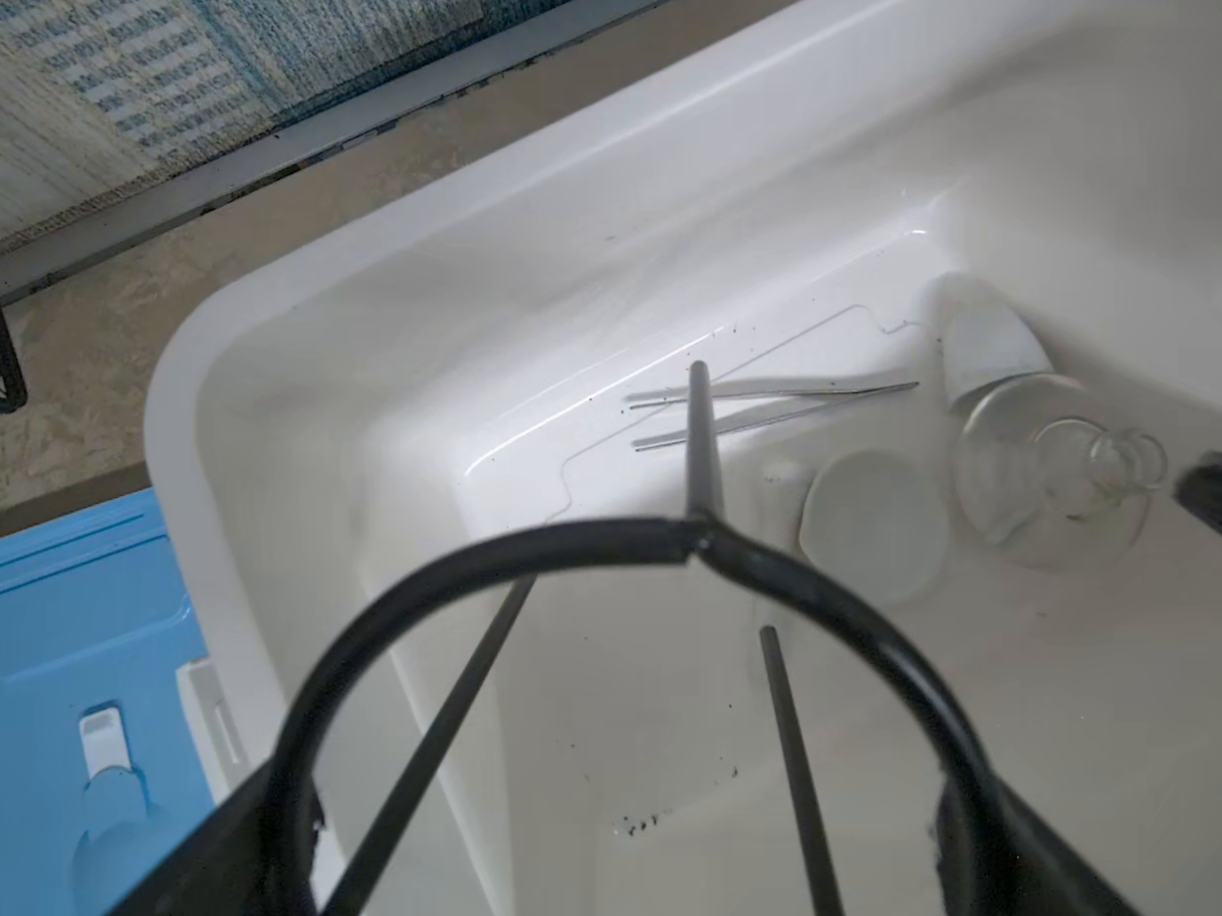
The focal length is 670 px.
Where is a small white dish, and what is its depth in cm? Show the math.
Pixel: (877, 511)
Opposite edges: (813, 481), (941, 568)
Size in the image = sqrt((941 - 813)^2 + (568 - 481)^2) = 155 px
Physical size ≈ 6.7 cm
Depth = focal length * physical size / size in the image = 670 * 6.7 / 155 = 29.0 cm
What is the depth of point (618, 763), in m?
0.307
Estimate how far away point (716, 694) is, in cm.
31.1
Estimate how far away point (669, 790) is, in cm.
30.5
